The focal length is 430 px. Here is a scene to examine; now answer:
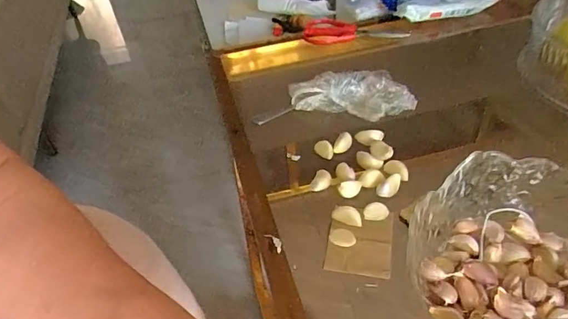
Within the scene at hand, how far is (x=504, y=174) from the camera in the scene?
35.4 cm

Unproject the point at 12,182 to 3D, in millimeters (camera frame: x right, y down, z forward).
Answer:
(-173, 15, 274)

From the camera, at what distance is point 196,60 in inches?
57.73

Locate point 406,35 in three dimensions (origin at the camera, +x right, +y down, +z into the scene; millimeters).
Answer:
(197, -199, 687)

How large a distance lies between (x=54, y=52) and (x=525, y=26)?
4.038 feet

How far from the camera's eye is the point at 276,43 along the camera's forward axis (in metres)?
0.722

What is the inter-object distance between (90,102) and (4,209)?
44.59 inches

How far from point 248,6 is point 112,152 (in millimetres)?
569

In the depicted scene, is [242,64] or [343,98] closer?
[343,98]

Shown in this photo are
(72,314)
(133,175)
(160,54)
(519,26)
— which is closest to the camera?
(72,314)

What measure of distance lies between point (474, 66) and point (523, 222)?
21.42 inches

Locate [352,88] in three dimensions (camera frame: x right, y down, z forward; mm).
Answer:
(87, -90, 546)

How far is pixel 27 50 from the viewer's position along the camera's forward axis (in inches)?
48.33

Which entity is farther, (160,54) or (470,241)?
(160,54)

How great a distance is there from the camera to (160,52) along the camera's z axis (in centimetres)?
162.9

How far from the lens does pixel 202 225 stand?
3.096 feet

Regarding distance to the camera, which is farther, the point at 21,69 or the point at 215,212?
the point at 21,69

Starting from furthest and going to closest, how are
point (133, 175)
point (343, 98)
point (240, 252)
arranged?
point (133, 175)
point (240, 252)
point (343, 98)

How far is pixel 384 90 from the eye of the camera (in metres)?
0.542

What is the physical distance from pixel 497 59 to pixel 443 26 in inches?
6.44

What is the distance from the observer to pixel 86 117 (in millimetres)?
1268

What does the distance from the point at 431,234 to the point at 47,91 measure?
1.193 m

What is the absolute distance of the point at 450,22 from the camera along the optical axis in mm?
716
